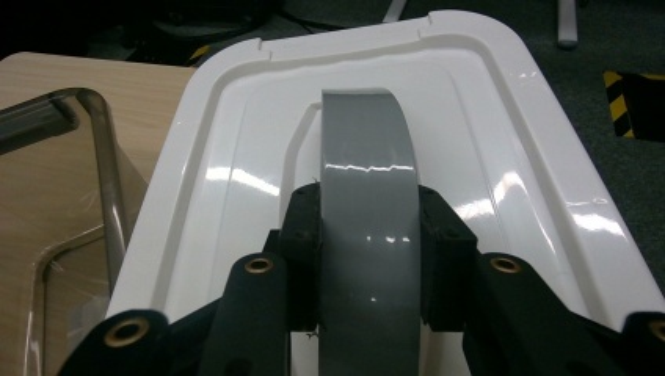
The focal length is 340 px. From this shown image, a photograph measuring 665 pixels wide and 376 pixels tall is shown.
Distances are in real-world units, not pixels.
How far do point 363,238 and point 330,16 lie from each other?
6.093 feet

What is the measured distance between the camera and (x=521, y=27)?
1559 millimetres

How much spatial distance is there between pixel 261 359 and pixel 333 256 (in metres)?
0.04

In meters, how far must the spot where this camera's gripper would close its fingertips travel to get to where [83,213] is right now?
0.34

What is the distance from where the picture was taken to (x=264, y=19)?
174.7 centimetres

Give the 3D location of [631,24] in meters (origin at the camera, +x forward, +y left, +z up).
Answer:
(1.509, -1.331, 0.728)

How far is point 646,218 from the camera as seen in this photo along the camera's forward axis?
982mm

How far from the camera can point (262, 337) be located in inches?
2.13

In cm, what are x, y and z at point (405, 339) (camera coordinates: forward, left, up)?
(8.6, -1.9, -3.8)

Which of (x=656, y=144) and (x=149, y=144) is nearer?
(x=149, y=144)

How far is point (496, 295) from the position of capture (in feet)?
0.21

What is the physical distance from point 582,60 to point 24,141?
1.77m

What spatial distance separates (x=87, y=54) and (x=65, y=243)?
162.9cm

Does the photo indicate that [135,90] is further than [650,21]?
No

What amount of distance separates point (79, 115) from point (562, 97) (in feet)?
4.93

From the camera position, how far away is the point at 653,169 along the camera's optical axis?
1069 millimetres

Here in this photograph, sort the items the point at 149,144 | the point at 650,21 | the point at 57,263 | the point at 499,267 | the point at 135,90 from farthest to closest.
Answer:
the point at 650,21 → the point at 135,90 → the point at 149,144 → the point at 57,263 → the point at 499,267

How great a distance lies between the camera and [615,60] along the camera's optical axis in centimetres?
137.8

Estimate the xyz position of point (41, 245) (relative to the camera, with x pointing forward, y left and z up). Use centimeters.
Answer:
(32.6, 28.0, -5.5)

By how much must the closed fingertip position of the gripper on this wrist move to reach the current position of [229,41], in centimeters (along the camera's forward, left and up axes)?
(156.4, 51.3, 72.9)

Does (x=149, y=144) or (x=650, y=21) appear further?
(x=650, y=21)

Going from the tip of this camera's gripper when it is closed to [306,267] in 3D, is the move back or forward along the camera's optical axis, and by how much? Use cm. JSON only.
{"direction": "back", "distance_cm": 3.3}

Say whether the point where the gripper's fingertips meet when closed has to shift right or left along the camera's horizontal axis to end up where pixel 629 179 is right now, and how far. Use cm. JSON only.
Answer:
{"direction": "right", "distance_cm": 92.4}

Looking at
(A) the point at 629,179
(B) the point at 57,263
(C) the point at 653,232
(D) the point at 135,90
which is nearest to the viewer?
(B) the point at 57,263

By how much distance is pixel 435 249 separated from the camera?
78 mm

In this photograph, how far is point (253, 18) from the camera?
1690 millimetres

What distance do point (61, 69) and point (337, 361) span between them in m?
0.62
